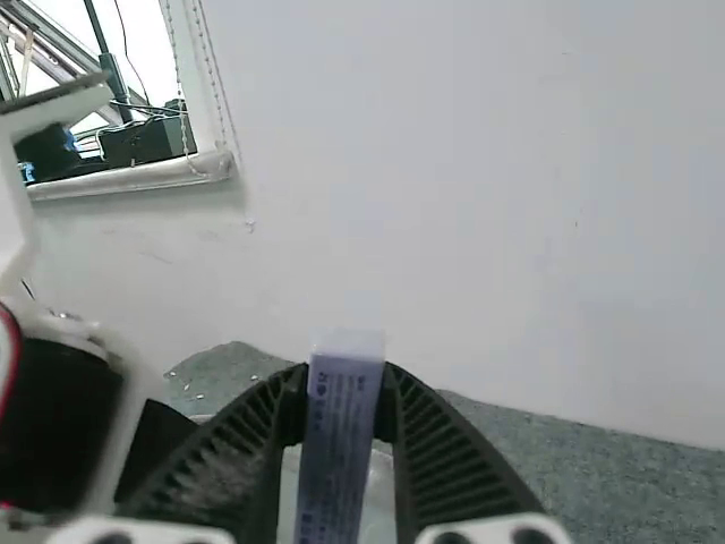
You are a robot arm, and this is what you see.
Point (85,232) appears at a camera distance of 36 inches.
The distance between the camera and point (261,264) comes out to 26 inches.
Seen from the camera, point (574,262) lies at a depth of 16 inches.
The segment joining point (85,232) and point (261,264) has a length of 18 inches.
